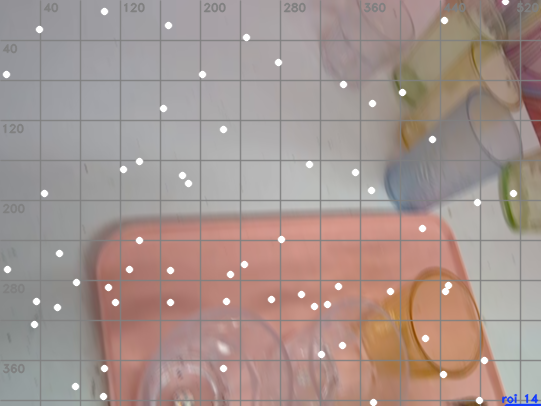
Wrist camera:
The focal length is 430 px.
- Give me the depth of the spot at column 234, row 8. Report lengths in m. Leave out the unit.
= 0.505
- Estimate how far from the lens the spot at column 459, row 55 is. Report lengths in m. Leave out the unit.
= 0.483
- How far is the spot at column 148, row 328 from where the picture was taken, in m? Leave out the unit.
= 0.330
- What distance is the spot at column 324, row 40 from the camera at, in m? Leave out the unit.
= 0.553
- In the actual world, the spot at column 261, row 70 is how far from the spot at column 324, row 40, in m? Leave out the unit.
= 0.118
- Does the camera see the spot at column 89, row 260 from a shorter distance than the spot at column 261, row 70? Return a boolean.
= True
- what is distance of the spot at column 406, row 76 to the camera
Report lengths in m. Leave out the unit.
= 0.559
